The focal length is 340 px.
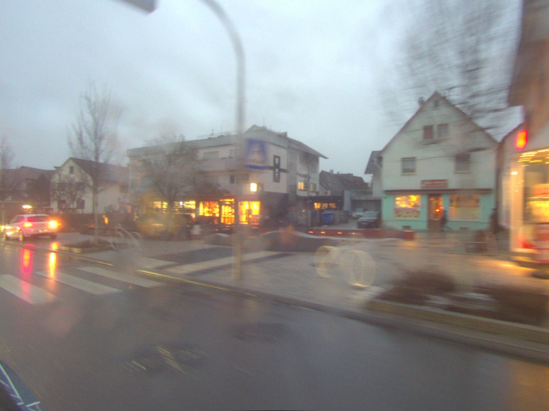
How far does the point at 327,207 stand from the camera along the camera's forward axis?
4628cm

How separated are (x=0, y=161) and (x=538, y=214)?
29.1 meters

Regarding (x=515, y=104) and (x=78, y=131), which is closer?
(x=515, y=104)

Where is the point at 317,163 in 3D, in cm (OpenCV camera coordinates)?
(657, -617, 5177)

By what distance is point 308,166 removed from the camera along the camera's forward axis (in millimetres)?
47807

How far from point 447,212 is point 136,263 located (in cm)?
2327

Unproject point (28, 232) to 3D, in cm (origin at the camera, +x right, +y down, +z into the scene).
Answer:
(-1337, 140, 1869)

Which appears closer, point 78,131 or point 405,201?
point 78,131

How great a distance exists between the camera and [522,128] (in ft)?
80.6

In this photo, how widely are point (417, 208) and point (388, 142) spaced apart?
19.3 ft

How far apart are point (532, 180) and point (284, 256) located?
24.6ft

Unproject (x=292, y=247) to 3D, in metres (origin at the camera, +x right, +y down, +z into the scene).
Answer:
(0.65, 1.42, 11.92)

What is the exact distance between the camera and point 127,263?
10.7 metres

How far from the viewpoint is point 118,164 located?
14.9 meters

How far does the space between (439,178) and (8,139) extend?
31579mm

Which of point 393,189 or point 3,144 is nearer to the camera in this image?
point 3,144

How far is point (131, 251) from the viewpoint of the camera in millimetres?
13898

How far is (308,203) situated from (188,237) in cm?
3180

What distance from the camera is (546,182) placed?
883 cm

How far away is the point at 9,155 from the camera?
23.5 metres

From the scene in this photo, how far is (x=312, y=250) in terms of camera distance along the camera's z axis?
1191 cm

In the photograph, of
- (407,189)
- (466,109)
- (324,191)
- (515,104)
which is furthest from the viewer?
(324,191)

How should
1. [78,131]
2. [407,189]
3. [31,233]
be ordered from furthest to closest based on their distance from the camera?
[407,189] → [31,233] → [78,131]
